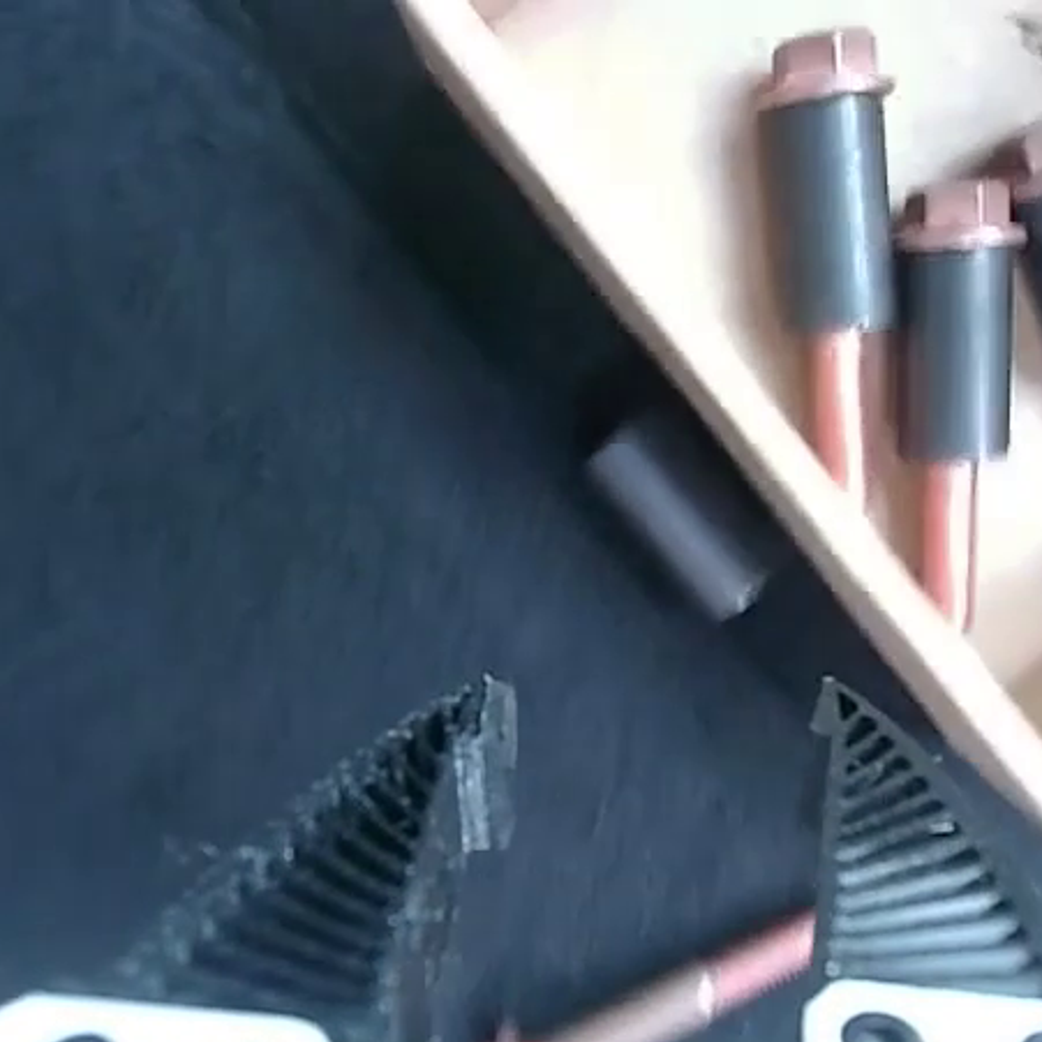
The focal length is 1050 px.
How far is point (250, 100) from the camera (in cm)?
17.2
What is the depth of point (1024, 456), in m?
0.19
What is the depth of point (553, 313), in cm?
17.9
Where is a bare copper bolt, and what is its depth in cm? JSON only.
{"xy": [643, 1026], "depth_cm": 19.9}
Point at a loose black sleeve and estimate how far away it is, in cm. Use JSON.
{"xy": [678, 521], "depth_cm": 17.8}
